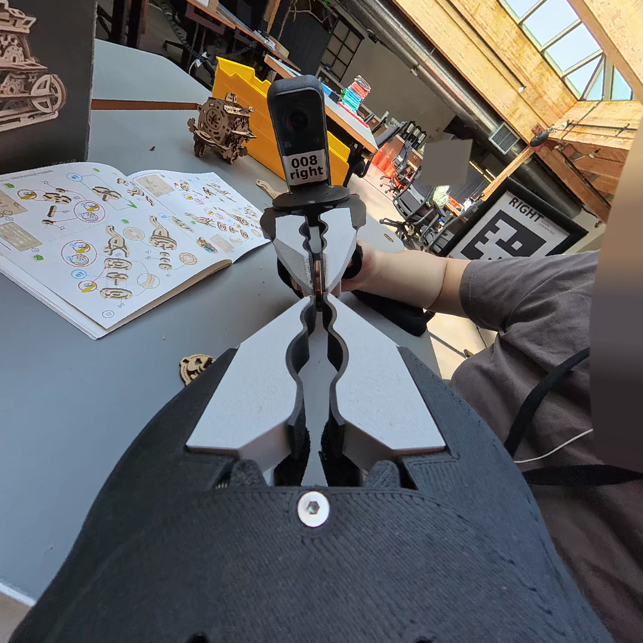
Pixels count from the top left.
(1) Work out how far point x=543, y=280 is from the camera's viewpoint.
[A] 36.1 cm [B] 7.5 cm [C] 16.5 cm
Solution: A
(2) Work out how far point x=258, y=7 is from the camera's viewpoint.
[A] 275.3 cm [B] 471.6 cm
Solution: B
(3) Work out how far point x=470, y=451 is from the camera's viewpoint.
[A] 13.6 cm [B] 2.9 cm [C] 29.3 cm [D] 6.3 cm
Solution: D
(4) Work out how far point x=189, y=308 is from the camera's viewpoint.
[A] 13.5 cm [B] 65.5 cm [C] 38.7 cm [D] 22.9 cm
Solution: D
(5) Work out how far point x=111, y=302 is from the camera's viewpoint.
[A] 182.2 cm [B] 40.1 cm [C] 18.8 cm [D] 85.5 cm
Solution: C
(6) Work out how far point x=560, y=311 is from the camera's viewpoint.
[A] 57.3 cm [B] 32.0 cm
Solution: B
